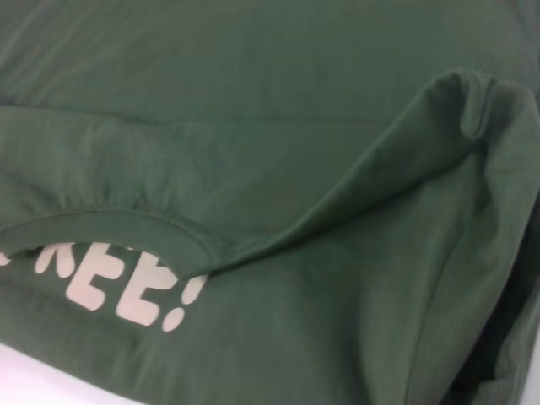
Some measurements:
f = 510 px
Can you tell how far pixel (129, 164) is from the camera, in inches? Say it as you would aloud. Thirteen inches
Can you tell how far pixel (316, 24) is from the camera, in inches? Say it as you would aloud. Twelve inches
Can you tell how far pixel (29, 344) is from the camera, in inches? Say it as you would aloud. Twelve inches
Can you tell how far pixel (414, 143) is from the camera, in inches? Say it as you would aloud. Nine inches
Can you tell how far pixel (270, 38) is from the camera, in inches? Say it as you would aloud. Thirteen inches
